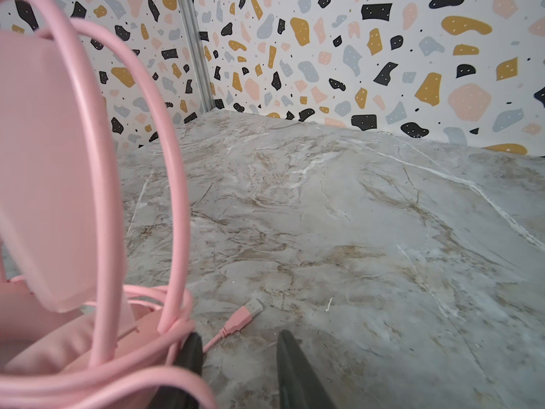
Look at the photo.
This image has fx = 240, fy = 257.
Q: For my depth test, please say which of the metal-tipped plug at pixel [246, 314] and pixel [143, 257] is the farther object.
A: Farther: pixel [143, 257]
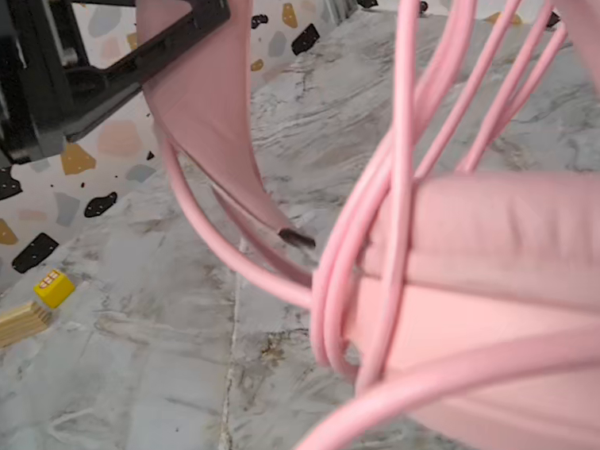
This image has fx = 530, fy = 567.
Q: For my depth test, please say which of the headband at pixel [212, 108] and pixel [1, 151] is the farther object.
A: Farther: the headband at pixel [212, 108]
